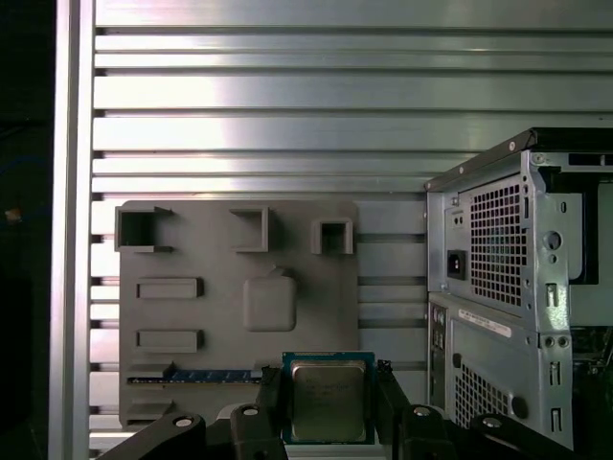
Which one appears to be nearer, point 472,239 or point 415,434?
point 415,434

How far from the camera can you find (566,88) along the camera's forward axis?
362 millimetres

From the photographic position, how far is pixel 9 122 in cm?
119.2

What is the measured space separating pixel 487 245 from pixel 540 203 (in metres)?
0.08

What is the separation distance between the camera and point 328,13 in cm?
36.1

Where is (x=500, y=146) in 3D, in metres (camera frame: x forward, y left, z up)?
(0.217, -0.112, 0.051)

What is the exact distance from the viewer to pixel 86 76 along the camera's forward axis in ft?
1.17

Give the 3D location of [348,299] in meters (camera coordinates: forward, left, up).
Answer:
(0.349, -0.038, -0.060)

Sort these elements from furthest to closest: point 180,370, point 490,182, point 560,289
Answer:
point 180,370, point 490,182, point 560,289

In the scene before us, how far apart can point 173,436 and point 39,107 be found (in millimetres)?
1445

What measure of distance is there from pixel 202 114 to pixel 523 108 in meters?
0.31

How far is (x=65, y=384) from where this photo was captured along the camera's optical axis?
0.35 meters

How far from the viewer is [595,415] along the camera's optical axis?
336 millimetres

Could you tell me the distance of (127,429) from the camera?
322mm

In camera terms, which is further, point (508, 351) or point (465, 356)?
point (465, 356)

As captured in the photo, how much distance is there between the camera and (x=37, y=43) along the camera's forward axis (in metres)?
1.20

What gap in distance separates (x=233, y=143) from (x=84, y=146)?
0.14 metres

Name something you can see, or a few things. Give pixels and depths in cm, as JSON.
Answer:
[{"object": "grey moulded tray", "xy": [192, 315], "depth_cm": 34.6}]
